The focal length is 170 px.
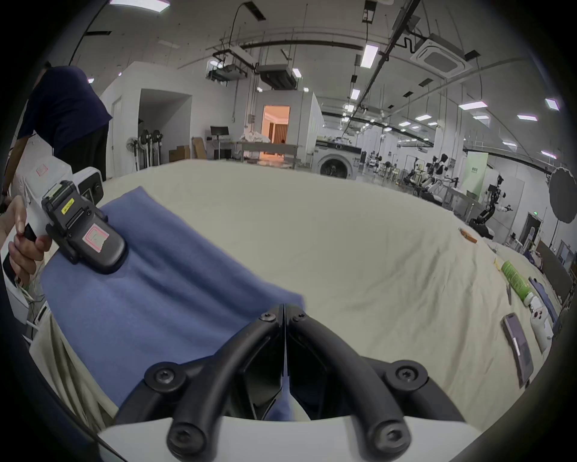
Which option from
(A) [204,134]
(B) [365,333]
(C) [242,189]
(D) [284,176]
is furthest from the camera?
(A) [204,134]

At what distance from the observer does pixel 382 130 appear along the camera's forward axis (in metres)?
6.449

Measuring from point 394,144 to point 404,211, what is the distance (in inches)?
344.99

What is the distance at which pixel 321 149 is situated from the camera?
76.50 inches

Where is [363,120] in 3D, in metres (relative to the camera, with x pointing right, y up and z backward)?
(3.581, 5.299, -6.558)

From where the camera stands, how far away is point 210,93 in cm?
442.1

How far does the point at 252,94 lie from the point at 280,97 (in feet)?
3.730

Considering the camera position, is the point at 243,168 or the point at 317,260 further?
the point at 243,168

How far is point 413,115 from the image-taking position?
5.414m

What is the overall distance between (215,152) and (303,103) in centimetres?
396.2

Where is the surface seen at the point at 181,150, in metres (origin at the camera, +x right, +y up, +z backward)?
(-3.514, 2.656, -4.457)

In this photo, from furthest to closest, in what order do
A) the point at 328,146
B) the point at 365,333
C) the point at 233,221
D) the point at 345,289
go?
the point at 328,146, the point at 233,221, the point at 345,289, the point at 365,333

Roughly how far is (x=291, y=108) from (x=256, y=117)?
5.164ft

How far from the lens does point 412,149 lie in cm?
615.1

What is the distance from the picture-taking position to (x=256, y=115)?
6164 millimetres

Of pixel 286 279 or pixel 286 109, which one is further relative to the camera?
pixel 286 109

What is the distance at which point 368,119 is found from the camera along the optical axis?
6.595m

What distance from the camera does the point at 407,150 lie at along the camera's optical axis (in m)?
6.310

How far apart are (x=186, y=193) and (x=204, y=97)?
6.466 m

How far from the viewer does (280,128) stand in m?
6.652

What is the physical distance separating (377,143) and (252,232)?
29.600ft

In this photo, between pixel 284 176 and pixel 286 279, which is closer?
pixel 286 279

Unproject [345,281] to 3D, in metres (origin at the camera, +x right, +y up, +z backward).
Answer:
(0.079, -0.070, -0.225)
